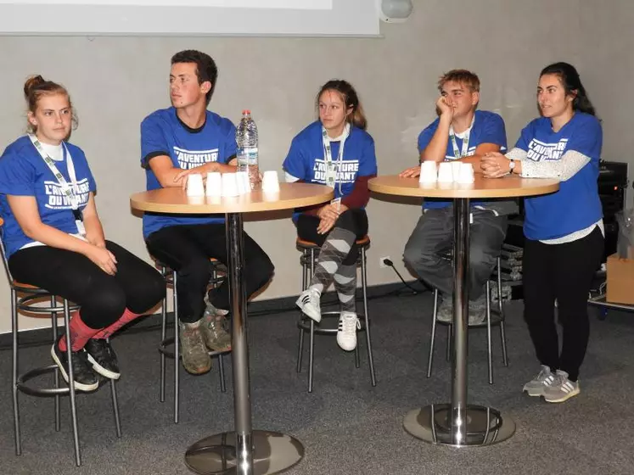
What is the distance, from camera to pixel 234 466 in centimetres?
254

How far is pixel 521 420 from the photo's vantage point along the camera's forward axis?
2877 mm

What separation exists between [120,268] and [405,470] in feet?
4.04

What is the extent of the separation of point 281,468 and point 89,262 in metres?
0.97

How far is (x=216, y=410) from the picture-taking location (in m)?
3.05

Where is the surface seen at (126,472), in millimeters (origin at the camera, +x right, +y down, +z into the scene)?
(-623, 769, 2502)

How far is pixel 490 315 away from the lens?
3.70 m

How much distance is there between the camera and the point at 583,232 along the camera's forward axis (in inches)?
116

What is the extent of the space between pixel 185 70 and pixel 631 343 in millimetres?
2502

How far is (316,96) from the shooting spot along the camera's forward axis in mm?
4391

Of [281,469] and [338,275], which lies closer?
[281,469]

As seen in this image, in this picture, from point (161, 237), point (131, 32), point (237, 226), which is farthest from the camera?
point (131, 32)

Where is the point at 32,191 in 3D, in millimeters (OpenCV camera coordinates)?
(-989, -161, 2666)

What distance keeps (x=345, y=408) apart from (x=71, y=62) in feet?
7.17

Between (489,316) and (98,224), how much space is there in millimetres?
1686

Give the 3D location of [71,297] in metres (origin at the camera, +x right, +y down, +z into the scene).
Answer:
(-0.82, 0.20, 2.57)

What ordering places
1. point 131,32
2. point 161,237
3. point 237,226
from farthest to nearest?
1. point 131,32
2. point 161,237
3. point 237,226

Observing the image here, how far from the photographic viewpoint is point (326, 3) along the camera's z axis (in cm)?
429

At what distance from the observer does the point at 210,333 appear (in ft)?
10.0

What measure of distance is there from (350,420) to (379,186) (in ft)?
3.01

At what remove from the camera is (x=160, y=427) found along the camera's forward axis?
288cm

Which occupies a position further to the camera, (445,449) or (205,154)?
(205,154)
